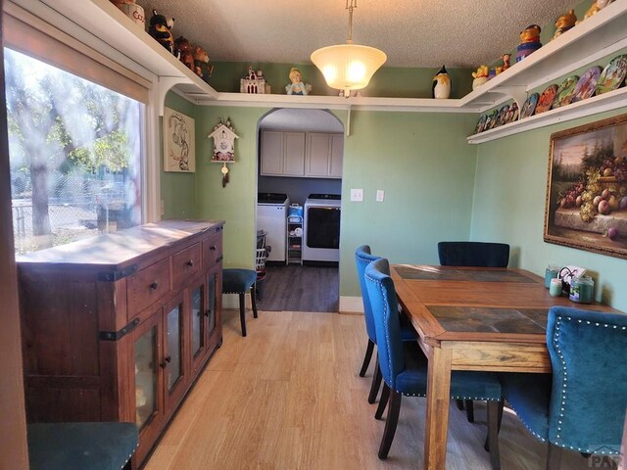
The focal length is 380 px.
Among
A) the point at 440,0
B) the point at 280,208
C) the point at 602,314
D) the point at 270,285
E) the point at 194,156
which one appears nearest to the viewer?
the point at 602,314

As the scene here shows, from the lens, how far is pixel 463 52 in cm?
305

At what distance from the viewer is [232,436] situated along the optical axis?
1.91 m

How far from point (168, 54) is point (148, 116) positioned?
50cm

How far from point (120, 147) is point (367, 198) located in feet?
6.96

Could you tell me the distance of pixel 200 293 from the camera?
7.80 feet

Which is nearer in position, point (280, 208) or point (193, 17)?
point (193, 17)

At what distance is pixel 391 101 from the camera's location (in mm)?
3338

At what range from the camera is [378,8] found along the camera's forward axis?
2305 millimetres

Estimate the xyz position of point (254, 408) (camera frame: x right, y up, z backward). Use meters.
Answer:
(-0.33, -0.97, -2.14)

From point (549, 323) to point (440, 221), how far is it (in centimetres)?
238

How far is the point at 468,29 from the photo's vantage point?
2.61m

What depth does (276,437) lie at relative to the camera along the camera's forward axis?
191cm

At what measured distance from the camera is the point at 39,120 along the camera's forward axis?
163 cm

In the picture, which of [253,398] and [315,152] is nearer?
[253,398]

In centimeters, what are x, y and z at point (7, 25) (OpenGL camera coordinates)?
(-109, 75, -138)

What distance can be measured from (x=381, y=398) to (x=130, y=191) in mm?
1975

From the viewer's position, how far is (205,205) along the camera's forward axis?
3.62 metres

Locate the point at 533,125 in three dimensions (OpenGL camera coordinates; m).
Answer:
(1.40, 0.70, -2.46)

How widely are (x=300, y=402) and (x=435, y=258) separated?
2056mm

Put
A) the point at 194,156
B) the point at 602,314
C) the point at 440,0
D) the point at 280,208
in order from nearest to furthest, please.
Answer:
the point at 602,314
the point at 440,0
the point at 194,156
the point at 280,208

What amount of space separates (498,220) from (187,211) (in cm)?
260

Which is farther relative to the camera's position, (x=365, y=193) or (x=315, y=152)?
(x=315, y=152)
